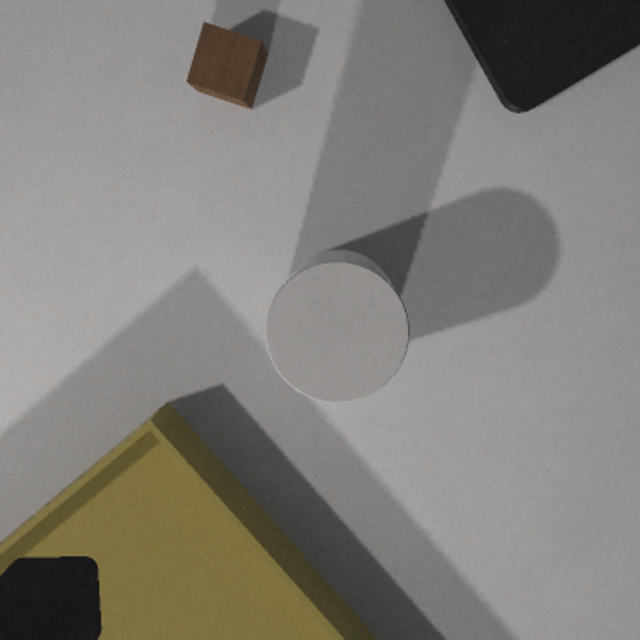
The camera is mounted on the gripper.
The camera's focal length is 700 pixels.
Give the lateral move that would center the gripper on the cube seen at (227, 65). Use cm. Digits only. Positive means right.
-5.1
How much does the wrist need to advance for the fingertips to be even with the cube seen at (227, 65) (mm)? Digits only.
218
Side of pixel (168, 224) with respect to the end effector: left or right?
left
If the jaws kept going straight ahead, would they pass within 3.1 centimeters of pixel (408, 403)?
No
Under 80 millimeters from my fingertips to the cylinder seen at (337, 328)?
No
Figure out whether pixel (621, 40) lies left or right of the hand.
right
